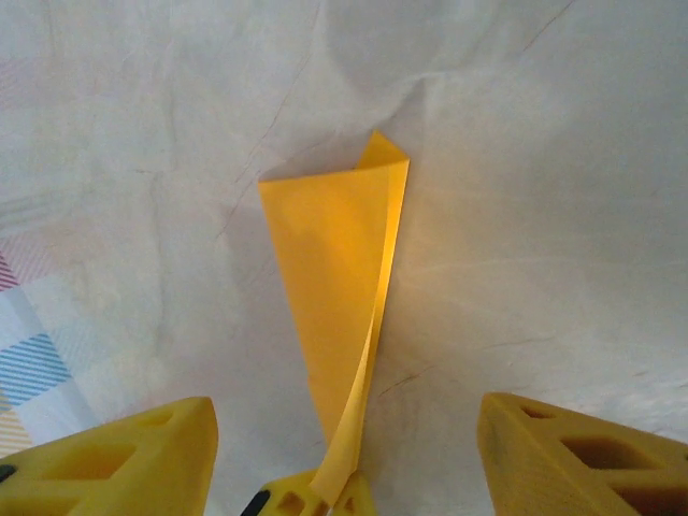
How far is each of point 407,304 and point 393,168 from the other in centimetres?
5.2

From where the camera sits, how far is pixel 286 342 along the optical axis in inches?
8.77

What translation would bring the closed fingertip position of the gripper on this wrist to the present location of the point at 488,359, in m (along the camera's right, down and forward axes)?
(0.051, 0.000, 0.054)

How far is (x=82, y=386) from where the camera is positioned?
601 millimetres

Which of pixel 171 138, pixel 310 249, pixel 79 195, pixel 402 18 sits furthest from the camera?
pixel 79 195

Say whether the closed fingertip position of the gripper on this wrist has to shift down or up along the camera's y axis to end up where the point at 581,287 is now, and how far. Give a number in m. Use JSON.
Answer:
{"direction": "up", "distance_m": 0.027}

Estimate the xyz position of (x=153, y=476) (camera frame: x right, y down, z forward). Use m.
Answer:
(-0.029, 0.034, 0.065)

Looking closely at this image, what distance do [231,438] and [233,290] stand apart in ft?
0.474

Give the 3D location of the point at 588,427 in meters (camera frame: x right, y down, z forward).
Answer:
(0.043, 0.029, 0.072)

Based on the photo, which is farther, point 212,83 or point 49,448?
point 212,83

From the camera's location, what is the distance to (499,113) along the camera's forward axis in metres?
0.116

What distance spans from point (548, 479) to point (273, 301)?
6.62 inches

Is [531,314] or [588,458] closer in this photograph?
[588,458]

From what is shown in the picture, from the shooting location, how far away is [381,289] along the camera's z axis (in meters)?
0.164

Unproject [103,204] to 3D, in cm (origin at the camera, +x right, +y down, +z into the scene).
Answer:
(-17.6, -4.1, 31.3)

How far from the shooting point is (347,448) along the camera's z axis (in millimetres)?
189

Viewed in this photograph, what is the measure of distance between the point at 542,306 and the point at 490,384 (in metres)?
0.038

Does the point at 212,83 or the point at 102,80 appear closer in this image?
the point at 212,83

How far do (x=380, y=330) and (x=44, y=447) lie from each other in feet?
0.411

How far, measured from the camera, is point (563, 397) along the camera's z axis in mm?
134

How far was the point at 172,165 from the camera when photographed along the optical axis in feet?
0.761

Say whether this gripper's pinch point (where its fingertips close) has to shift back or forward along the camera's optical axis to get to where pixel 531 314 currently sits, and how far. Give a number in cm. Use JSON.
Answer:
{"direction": "forward", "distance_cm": 3.8}

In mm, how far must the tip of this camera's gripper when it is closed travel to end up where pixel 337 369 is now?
107

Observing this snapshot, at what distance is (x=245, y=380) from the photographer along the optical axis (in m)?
0.268

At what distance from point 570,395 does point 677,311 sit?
0.137ft

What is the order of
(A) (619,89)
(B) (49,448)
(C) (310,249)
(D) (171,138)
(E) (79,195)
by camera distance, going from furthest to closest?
1. (E) (79,195)
2. (D) (171,138)
3. (C) (310,249)
4. (A) (619,89)
5. (B) (49,448)

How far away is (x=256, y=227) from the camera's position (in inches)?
8.02
